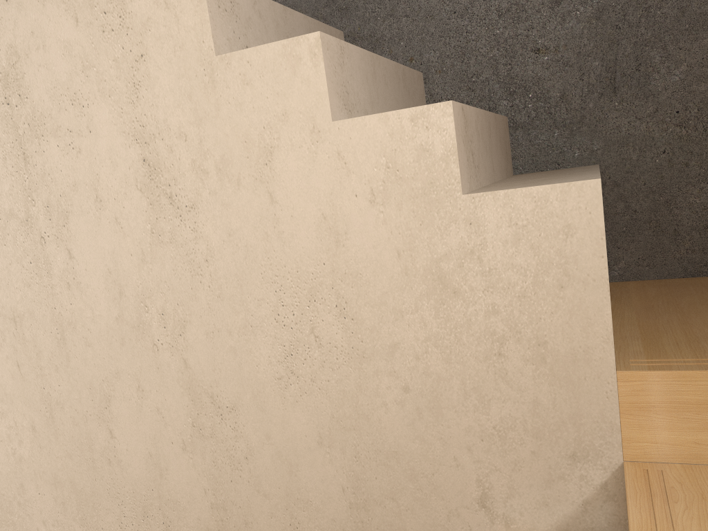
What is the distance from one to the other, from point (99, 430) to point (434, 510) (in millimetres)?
929

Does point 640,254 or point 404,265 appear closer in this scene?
point 404,265

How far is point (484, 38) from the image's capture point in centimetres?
188

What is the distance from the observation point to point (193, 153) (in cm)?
139

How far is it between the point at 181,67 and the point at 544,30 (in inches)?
42.4

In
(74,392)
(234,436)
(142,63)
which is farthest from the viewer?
(74,392)

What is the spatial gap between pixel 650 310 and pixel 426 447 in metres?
0.67

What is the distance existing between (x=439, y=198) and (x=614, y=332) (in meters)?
0.53

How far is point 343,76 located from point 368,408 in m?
0.73

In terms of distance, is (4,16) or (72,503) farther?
(72,503)

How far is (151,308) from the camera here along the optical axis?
152 centimetres

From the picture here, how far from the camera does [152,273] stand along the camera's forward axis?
1.50 meters

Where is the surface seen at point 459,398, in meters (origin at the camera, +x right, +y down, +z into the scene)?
(0.22, 0.28, 1.27)

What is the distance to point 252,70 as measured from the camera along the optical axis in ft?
4.27

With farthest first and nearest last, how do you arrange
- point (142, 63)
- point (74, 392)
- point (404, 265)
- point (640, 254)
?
1. point (640, 254)
2. point (74, 392)
3. point (142, 63)
4. point (404, 265)

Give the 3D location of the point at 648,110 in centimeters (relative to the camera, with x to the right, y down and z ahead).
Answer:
(84, -44, 175)

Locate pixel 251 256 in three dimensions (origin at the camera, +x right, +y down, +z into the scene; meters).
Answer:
(-0.23, -0.02, 1.39)

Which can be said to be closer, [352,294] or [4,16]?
[352,294]

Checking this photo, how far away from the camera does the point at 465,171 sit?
48.6 inches

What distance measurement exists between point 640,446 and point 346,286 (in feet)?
2.13

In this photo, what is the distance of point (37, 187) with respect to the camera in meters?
1.58

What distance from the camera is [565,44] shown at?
70.9 inches

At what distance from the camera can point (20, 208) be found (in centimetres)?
162
